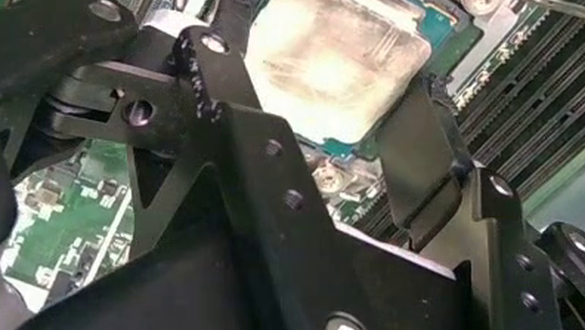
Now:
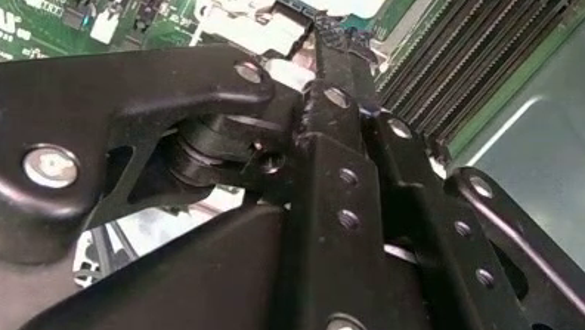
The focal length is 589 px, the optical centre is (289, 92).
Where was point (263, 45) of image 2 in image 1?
hidden
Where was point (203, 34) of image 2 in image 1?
hidden
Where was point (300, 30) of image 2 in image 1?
hidden
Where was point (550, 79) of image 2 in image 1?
[571, 207]
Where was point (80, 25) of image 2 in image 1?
hidden
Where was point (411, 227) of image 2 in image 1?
on the gripper
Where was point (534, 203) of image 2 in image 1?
out of view
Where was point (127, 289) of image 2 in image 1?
on the gripper
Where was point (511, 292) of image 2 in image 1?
on the gripper
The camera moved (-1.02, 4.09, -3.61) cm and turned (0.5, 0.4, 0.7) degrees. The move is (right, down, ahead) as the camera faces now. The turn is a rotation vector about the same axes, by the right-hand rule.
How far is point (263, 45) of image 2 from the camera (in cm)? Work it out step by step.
In image 1: hidden, so can't triangulate
Estimated depth ≈ 20.4 cm
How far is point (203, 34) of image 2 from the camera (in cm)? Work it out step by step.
In image 1: hidden, so can't triangulate
Estimated depth ≈ 21.4 cm
